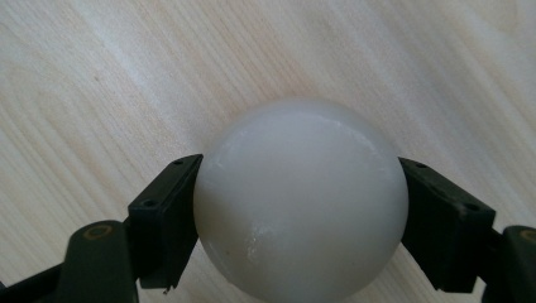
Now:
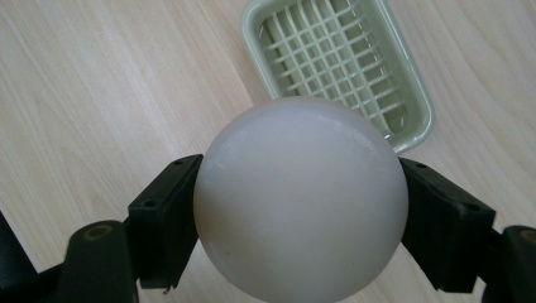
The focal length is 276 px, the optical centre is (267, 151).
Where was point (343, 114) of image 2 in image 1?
moved
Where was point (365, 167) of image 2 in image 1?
moved
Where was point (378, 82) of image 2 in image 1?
out of view
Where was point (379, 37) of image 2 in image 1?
out of view
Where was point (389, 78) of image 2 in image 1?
out of view
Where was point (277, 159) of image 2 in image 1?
moved
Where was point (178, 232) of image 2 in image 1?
on the gripper
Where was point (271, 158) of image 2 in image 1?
moved
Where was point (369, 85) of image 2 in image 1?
out of view
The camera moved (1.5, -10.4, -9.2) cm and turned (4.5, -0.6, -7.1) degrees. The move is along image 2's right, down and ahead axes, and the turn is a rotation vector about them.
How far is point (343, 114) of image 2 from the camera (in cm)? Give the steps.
In image 1: it moved, so can't triangulate
Depth ≈ 7.8 cm
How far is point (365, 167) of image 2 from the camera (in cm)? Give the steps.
In image 1: it moved, so can't triangulate
Depth ≈ 7.5 cm
